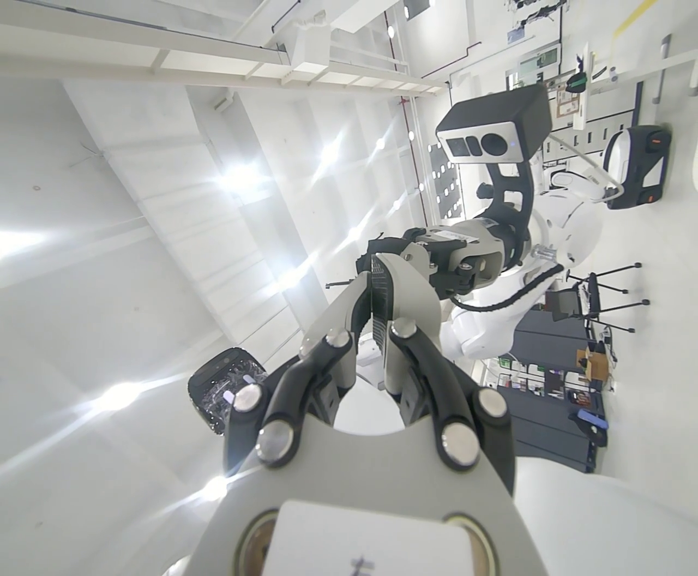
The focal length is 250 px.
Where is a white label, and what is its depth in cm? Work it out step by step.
Location: (316, 539)
Opposite edges: (272, 538), (468, 538)
Size in the image = 468 - 272 = 196 px
Physical size ≈ 3.4 cm
Depth = focal length · physical size / size in the image = 250 · 3.4 / 196 = 4.3 cm
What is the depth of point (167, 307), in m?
3.518
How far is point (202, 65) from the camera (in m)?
3.605
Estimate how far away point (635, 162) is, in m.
2.024
